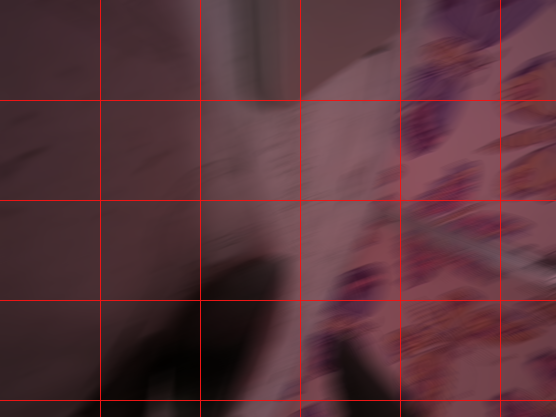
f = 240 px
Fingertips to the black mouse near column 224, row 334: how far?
Roughly 0.5 inches.

